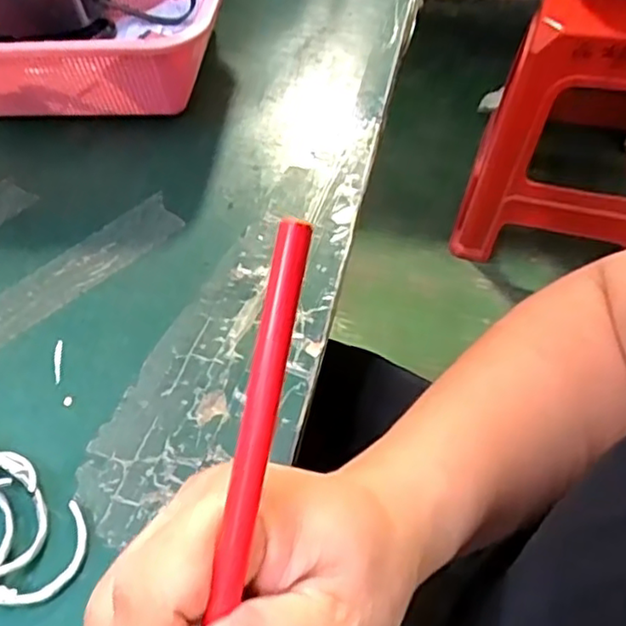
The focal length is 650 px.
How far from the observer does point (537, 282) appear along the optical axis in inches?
55.89

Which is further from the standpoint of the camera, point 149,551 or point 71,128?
point 71,128

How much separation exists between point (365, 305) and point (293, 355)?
0.989 meters

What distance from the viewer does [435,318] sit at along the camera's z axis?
1361mm

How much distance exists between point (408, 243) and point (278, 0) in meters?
0.853

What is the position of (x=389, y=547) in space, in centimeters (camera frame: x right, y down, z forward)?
(2.1, 6.8, 19.4)

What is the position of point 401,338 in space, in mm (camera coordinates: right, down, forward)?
(173, 53, 1360)

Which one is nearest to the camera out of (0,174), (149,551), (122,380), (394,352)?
(149,551)

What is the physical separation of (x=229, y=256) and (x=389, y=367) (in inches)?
6.96

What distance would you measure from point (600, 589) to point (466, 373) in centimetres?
11.2

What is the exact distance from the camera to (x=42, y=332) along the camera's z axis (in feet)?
1.236

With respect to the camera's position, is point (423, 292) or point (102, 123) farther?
point (423, 292)

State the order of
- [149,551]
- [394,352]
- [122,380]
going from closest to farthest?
[149,551], [122,380], [394,352]

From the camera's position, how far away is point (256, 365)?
167 mm

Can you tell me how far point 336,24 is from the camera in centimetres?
59.0

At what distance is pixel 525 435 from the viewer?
0.264m

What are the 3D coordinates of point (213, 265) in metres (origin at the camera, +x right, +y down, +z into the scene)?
(-0.065, -0.031, 0.413)

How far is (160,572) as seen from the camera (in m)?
0.157

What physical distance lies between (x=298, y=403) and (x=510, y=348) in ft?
0.356

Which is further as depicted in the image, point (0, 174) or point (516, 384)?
point (0, 174)

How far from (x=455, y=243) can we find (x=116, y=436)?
4.159 ft

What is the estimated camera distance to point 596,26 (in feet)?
3.520

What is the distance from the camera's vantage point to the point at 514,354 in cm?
30.4
